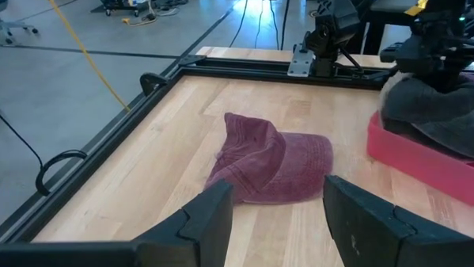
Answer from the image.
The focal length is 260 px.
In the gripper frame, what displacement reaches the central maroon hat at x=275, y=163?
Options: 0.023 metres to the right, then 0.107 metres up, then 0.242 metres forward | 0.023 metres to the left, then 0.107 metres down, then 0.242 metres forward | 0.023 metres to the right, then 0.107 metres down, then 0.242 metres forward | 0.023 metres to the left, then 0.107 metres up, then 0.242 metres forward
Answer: 0.023 metres to the right, then 0.107 metres down, then 0.242 metres forward
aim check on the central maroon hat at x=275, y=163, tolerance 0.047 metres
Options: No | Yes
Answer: No
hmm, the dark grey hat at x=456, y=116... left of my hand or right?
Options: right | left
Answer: right
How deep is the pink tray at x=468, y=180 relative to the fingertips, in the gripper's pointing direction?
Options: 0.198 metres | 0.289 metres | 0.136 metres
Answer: 0.198 metres
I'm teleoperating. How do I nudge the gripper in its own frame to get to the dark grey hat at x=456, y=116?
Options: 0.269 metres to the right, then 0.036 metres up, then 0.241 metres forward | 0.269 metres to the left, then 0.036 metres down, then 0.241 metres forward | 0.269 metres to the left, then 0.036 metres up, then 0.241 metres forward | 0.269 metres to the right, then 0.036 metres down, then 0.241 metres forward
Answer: 0.269 metres to the right, then 0.036 metres down, then 0.241 metres forward
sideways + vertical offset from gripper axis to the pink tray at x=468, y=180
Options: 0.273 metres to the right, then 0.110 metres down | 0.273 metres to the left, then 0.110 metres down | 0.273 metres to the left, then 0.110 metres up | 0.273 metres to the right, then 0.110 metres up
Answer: 0.273 metres to the right, then 0.110 metres down
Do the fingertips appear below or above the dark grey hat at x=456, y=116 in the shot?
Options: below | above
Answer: below
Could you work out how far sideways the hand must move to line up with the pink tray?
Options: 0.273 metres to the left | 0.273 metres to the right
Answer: 0.273 metres to the right
